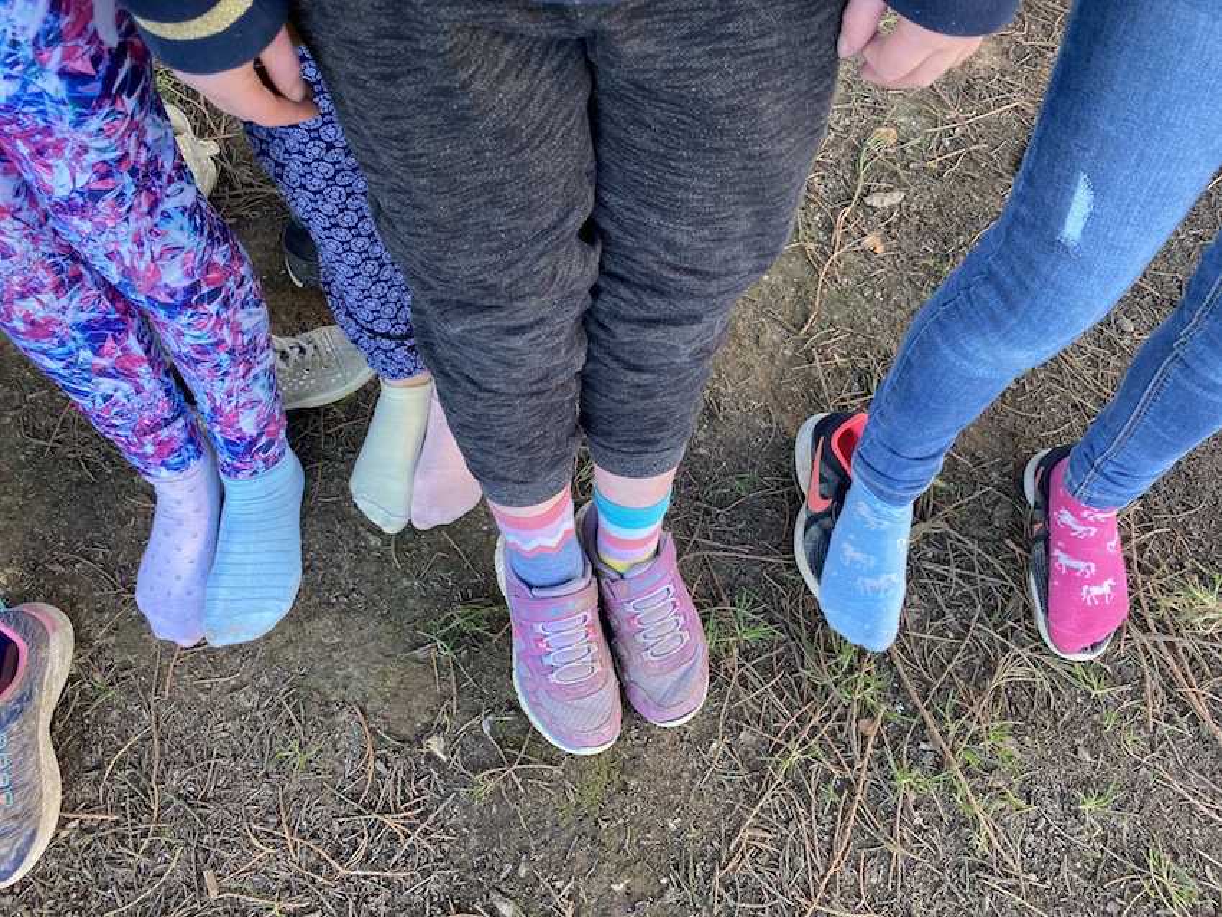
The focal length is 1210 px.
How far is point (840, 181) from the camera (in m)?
1.25
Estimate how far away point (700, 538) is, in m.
1.07
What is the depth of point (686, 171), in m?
0.66
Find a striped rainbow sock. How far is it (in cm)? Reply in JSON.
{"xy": [542, 545], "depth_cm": 89.5}
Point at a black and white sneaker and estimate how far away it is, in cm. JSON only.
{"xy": [823, 486], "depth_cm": 104.3}
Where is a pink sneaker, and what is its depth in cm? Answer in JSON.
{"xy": [651, 630], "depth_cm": 96.3}
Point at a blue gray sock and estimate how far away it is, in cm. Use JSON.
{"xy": [256, 554], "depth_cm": 100.2}
